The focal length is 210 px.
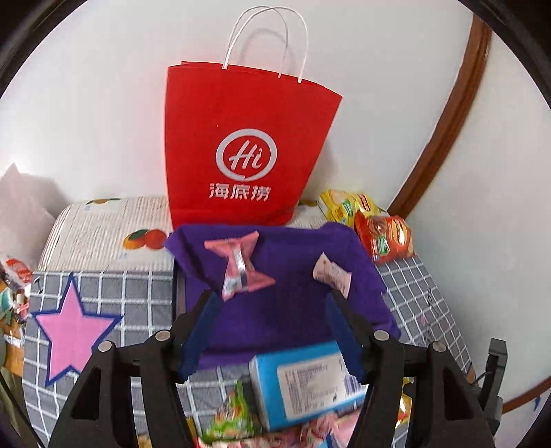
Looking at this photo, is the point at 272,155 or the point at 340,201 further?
the point at 340,201

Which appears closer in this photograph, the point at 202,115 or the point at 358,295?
the point at 202,115

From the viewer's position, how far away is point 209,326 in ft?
0.302

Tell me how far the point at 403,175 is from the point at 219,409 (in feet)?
2.450

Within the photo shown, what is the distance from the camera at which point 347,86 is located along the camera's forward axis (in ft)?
1.061

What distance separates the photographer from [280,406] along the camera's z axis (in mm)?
168

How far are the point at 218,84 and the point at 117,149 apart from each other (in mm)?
253

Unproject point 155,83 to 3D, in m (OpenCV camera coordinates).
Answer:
(-0.189, -0.253, 0.235)

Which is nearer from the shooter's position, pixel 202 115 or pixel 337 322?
pixel 337 322

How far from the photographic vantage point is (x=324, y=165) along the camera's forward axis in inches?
18.59

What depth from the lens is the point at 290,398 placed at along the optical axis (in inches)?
6.90

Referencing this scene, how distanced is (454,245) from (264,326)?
62.0 cm

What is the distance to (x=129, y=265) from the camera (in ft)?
0.917

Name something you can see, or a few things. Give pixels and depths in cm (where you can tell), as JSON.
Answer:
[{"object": "purple towel", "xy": [276, 310], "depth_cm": 29.9}, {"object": "pink crinkled snack packet", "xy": [239, 267], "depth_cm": 27.6}, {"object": "blurred packets", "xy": [234, 420]}, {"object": "blue box", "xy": [307, 383], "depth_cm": 19.0}, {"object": "pale pink sachet", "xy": [332, 276], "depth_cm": 34.7}, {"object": "red paper bag", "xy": [245, 145], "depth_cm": 25.9}]

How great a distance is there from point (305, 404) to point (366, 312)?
0.670 ft

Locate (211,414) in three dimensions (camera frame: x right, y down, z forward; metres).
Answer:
(-0.072, 0.209, 0.182)

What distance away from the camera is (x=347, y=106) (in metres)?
0.363

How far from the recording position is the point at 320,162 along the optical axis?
462mm
